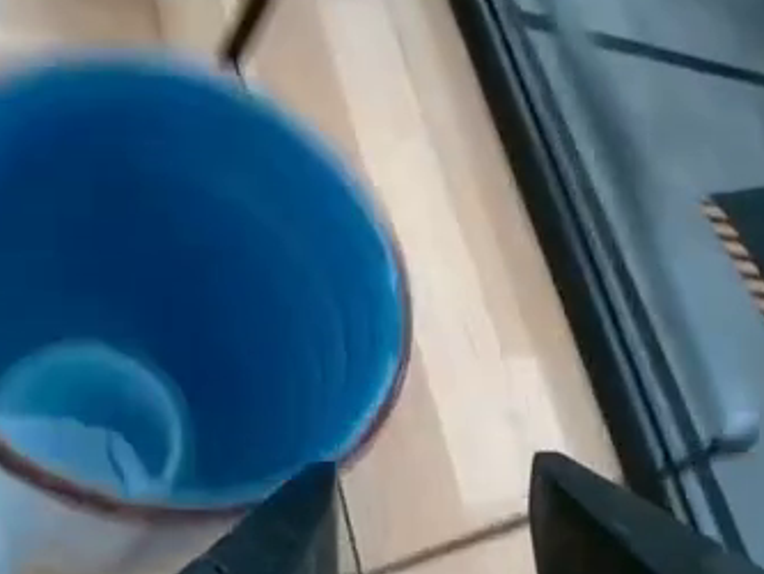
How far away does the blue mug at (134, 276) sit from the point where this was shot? The camera is 16.9cm from the blue mug.
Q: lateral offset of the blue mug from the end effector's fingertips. Approximately 6.1cm left.
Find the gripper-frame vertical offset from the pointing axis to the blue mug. Just 1.7cm up.
